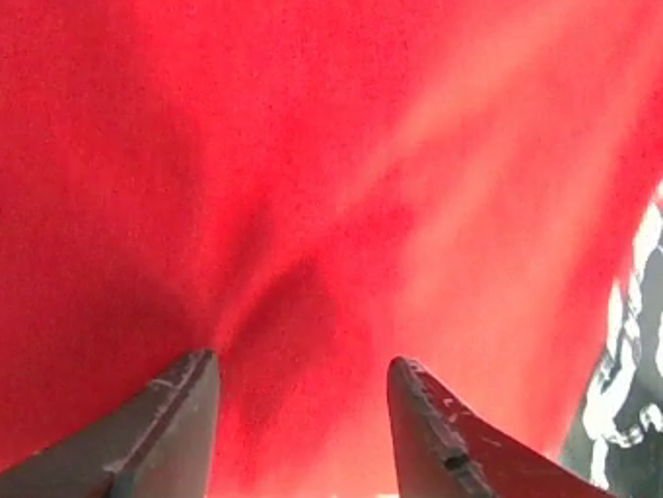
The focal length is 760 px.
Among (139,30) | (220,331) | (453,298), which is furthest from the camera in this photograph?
(453,298)

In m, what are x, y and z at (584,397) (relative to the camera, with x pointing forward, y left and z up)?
(0.275, -0.091, -0.054)

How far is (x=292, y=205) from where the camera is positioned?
15.2cm

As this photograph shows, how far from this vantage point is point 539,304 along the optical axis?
193mm

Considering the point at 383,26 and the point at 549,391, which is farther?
the point at 549,391

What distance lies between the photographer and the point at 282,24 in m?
0.142

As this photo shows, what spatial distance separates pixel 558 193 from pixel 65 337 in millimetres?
118

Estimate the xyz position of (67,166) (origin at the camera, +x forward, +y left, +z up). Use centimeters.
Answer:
(13.0, 4.6, 1.4)

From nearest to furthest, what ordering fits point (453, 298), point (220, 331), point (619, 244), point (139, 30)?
point (139, 30)
point (220, 331)
point (453, 298)
point (619, 244)

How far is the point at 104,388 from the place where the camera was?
0.146m

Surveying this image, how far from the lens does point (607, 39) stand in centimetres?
17.9

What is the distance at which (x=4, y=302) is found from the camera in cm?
13.2

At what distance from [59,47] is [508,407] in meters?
0.142

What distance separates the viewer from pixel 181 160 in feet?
0.458

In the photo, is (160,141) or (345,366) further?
(345,366)

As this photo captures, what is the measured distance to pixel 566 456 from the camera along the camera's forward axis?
285mm

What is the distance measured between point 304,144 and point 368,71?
0.063 ft

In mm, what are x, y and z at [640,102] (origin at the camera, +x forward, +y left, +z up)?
(190, -76, 36)

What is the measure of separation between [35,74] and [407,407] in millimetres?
81

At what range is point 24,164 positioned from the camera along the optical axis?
0.416 feet

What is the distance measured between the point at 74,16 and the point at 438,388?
85 millimetres

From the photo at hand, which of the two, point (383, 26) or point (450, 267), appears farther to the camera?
point (450, 267)

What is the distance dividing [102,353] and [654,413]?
0.245 m
